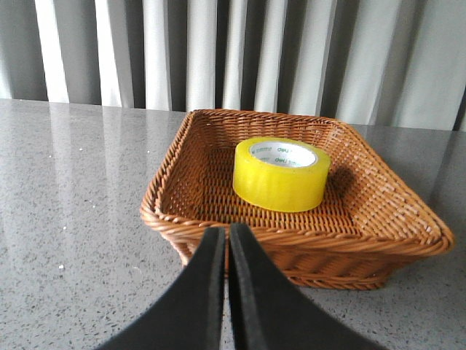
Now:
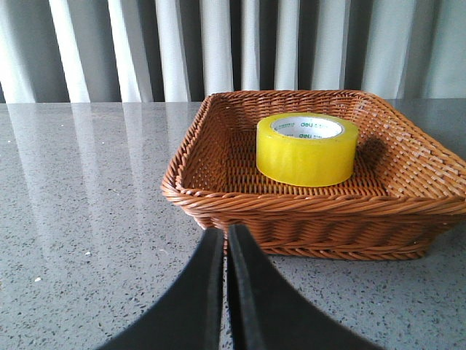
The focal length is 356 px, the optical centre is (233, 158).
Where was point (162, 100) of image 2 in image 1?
[143, 107]
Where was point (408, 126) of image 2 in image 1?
[376, 161]
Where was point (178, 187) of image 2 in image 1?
[156, 212]
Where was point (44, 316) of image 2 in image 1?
[14, 331]
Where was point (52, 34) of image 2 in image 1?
[35, 31]
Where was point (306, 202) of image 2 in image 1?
[277, 235]
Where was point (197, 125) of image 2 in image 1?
[178, 143]
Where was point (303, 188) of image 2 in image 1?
[275, 212]
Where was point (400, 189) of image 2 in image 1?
[365, 220]
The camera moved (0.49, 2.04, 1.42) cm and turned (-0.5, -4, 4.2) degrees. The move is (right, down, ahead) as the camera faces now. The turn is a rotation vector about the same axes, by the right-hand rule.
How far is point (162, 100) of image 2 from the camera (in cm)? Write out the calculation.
Same point in image 1: (143, 107)
Lens distortion: small
With the camera's turn undone = (143, 107) rotated by (0.5, 4, -4.2) degrees = (165, 110)
Disparity in y = 110 - 100 = 10 px
Pixels from centre = 110 - 158 = -48 px
Depth = (focal length * move down - pixels from centre * move ahead) / disparity = (356 * 2.04 - (-48) * 1.42) / 10 = (726.24 - (-68.16)) / 10 = 794.4 / 10 = 79.4 cm
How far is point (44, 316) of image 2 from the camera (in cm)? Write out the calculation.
Same point in image 1: (14, 331)
Lens distortion: small
With the camera's turn undone = (14, 331) rotated by (0.5, 4, -4.2) degrees = (60, 335)
Disparity in y = 335 - 316 = 19 px
Pixels from centre = 335 - 158 = 177 px
Depth = (focal length * move down - pixels from centre * move ahead) / disparity = (356 * 2.04 - 177 * 1.42) / 19 = (726.24 - 251.34) / 19 = 474.9 / 19 = 25.0 cm
